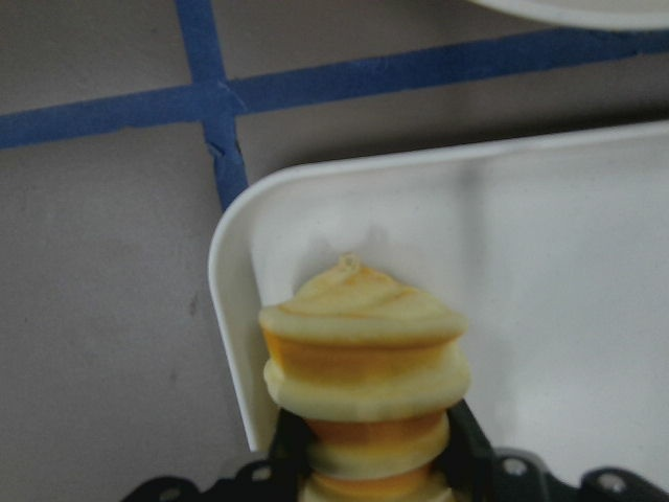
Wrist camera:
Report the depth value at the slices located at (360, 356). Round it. About 12 cm.
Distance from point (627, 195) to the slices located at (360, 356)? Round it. About 9 cm.
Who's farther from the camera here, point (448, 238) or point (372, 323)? Point (448, 238).
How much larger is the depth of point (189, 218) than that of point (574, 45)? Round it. About 3 cm.
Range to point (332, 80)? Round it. About 14 cm.
